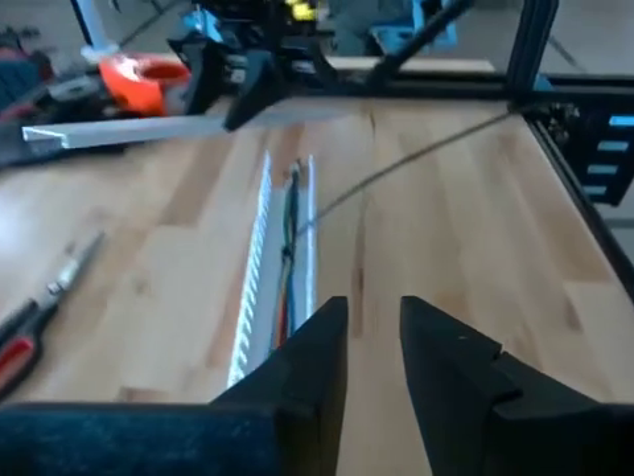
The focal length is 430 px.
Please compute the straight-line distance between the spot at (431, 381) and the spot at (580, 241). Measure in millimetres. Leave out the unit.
415
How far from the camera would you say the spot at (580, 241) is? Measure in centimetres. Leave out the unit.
41.4
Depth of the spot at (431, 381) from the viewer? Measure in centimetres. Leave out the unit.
7.7
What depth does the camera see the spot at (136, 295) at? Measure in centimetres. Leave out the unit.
37.8
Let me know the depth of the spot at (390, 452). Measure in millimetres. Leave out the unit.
270
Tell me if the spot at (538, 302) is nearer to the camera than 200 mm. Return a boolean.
false
